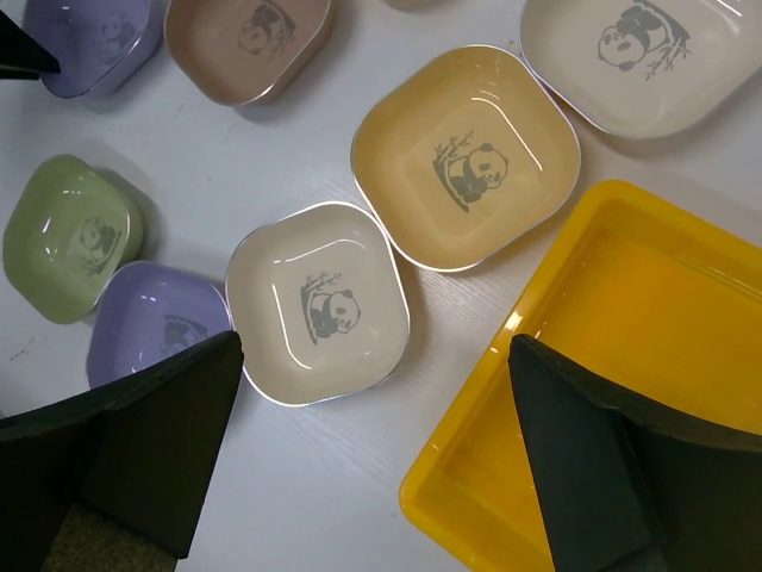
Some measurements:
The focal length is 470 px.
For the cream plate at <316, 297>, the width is 13.7 cm.
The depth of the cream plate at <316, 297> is 39.0 cm.
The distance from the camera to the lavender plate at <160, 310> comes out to 43.5 cm.
